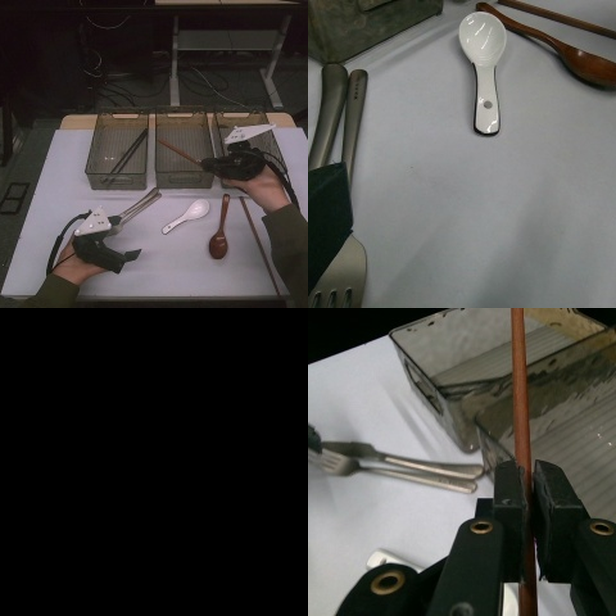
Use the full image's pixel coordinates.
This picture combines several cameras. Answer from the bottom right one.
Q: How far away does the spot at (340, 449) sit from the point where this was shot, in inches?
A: 13.1
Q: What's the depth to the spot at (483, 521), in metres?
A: 0.071
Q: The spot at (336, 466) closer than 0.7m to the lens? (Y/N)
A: Y
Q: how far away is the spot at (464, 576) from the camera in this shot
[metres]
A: 0.054
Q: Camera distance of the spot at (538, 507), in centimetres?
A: 8.4
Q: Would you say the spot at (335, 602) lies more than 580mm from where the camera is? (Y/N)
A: N
